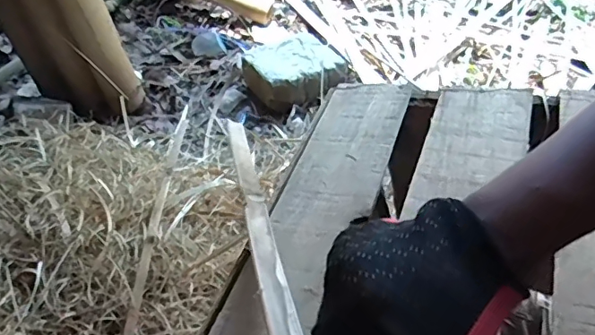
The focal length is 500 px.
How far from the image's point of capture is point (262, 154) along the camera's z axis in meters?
1.04

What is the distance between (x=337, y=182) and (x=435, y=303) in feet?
0.81

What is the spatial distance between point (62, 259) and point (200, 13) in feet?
3.21

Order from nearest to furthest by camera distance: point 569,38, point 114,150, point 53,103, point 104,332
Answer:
point 104,332, point 114,150, point 53,103, point 569,38

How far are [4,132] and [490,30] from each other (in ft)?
3.85

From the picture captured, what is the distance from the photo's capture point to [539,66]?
120.5cm

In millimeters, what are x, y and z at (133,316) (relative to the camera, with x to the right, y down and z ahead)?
(-225, 204, 692)

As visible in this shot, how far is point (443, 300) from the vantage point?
25.0 centimetres

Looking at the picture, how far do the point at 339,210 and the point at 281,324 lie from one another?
15.9 centimetres

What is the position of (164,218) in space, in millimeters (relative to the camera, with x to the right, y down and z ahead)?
(-215, 82, 815)

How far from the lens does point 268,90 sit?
1169mm

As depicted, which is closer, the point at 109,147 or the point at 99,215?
the point at 99,215

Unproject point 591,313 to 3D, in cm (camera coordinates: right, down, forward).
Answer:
(20.5, 10.1, 35.1)

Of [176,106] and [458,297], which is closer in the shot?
[458,297]

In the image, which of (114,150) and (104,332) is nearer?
(104,332)

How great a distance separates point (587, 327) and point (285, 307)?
0.21 meters

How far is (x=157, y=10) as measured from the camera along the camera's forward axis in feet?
4.97

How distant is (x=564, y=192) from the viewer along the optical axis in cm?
27.5

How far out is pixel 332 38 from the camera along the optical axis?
1.35 metres

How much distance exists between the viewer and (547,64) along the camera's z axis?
120.5cm

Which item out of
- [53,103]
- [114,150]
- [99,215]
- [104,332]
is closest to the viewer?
[104,332]

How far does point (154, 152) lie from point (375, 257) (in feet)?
2.80

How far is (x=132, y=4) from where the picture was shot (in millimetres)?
1644
